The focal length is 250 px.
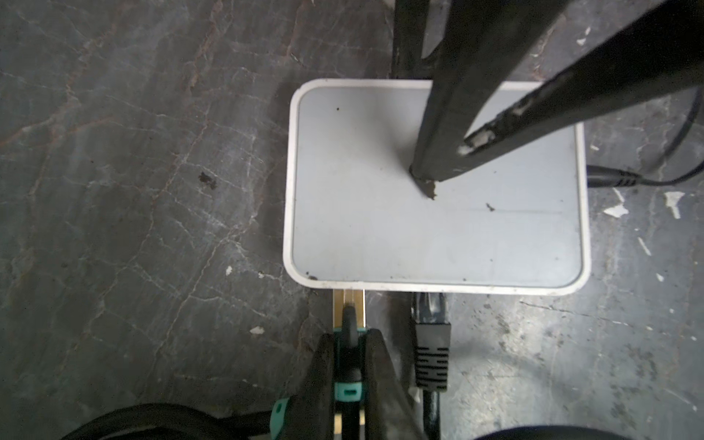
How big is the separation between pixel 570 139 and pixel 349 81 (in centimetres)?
8.4

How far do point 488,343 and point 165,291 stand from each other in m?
0.138

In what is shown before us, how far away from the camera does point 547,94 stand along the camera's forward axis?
62 mm

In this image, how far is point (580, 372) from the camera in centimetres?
9.9

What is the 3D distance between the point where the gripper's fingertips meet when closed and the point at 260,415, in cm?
4.2

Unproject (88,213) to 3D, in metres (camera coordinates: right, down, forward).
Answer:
(-0.118, 0.002, 0.110)

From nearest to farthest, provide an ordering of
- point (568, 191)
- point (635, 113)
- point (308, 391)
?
point (308, 391) < point (568, 191) < point (635, 113)

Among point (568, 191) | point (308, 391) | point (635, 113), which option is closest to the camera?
point (308, 391)

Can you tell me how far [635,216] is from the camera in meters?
0.105

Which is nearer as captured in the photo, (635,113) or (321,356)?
(321,356)

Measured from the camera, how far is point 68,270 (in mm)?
108

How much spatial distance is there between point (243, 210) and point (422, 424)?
11.1 cm

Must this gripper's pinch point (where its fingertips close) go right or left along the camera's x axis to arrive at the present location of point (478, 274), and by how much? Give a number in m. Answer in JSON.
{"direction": "right", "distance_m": 0.045}

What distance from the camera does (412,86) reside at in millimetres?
92

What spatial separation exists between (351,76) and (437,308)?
0.099 m

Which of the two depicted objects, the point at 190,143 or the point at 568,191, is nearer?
the point at 568,191

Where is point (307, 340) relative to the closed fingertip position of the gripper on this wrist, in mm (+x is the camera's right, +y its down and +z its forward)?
(-18, 1, 9)

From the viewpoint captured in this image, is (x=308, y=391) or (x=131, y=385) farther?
(x=131, y=385)

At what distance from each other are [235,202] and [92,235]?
0.215 feet

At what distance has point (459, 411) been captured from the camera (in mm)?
99

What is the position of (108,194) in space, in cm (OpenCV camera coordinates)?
(-10.9, -0.6, 11.1)

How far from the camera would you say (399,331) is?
0.102m

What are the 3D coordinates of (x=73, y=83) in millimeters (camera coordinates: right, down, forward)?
(-132, -55, 116)

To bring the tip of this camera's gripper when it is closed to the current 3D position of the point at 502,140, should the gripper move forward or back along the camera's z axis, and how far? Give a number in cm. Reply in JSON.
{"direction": "back", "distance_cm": 2.5}

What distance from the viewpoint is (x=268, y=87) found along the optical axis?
113 millimetres

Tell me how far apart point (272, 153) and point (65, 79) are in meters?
0.106

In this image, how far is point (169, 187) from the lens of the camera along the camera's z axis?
0.362 feet
